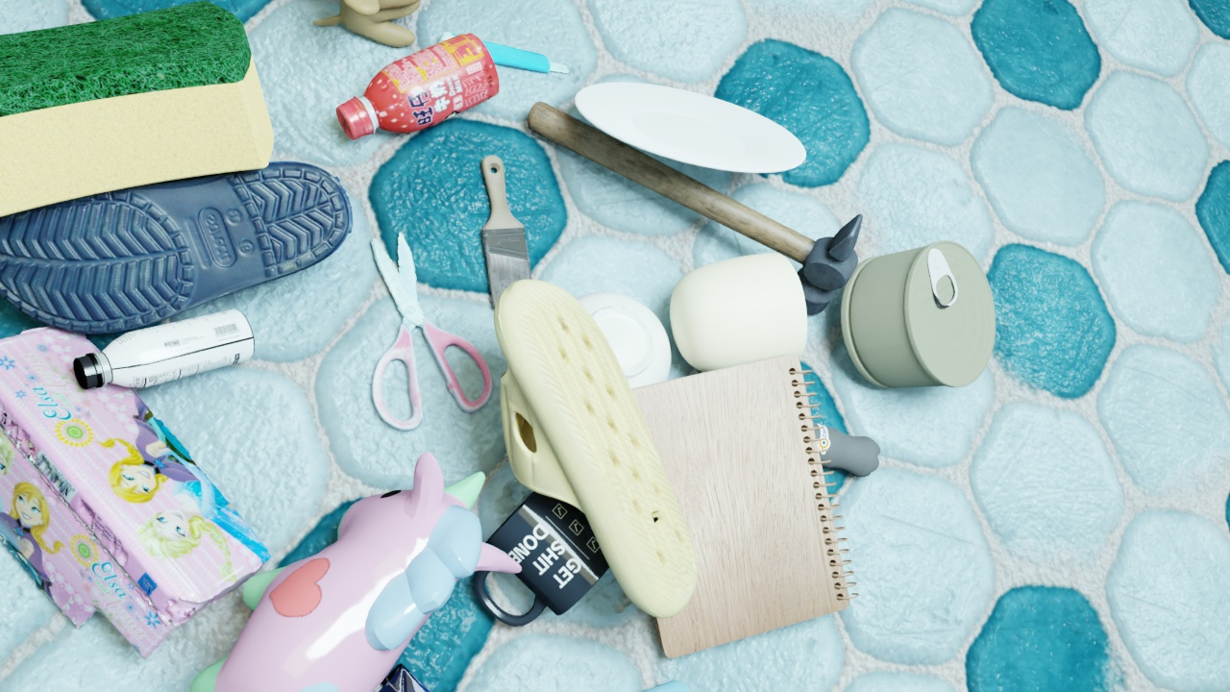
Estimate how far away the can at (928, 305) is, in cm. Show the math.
Edge pixels: (840, 314), (995, 314)
Real size ≈ 13.8 cm
Size in the image = 995 - 840 = 155 px
Focal length ≈ 880 px
Depth = focal length × real size / size in the image = 880 × 13.8 / 155 = 78.3 cm
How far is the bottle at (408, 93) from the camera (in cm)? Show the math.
Edge pixels: (340, 124), (492, 58)
Real size ≈ 14.3 cm
Size in the image = √((492 - 340)² + (124 - 58)²) = 166 px
Depth = focal length × real size / size in the image = 880 × 14.3 / 166 = 75.8 cm
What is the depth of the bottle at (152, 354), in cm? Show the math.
Edge pixels: (74, 372), (253, 332)
Real size ≈ 13.2 cm
Size in the image = √((253 - 74)² + (372 - 332)²) = 183 px
Depth = focal length × real size / size in the image = 880 × 13.2 / 183 = 63.5 cm
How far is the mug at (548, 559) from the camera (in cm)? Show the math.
Edge pixels: (584, 513), (487, 611)
Real size ≈ 10.4 cm
Size in the image = √((584 - 487)² + (611 - 513)²) = 138 px
Depth = focal length × real size / size in the image = 880 × 10.4 / 138 = 66.3 cm
